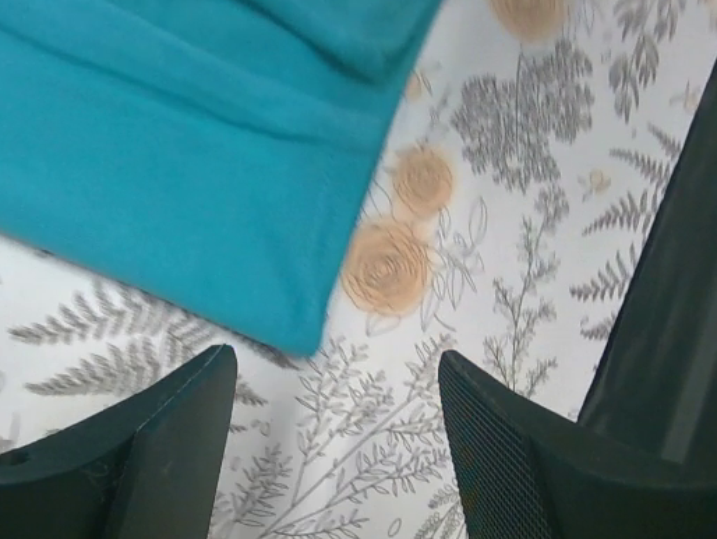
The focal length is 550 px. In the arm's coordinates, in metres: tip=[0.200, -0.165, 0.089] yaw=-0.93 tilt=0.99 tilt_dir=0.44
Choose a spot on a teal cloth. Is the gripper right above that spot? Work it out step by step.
Teal cloth: pixel (168, 120)
Where the gripper would land: (290, 355)
Gap right in the picture ≈ -0.046 m
Gap up in the picture ≈ 0.087 m
Picture right, in the arm's axes = (cos(yaw), sin(yaw)) = (cos(-0.93), sin(-0.93)) = (0.598, -0.802)
Picture up, in the arm's axes = (-sin(yaw), cos(yaw)) = (0.802, 0.598)
Move = gap right × picture right + gap up × picture up = -0.046 × (0.598, -0.802) + 0.087 × (0.802, 0.598) = (0.042, 0.089) m
Target = tip + move = (0.200, -0.165) + (0.042, 0.089) = (0.242, -0.076) m
Length of the move = √(0.042² + 0.089²) = 0.098 m
Lined up (within 0.02 m)? 0.098 ≥ 0.02, so no
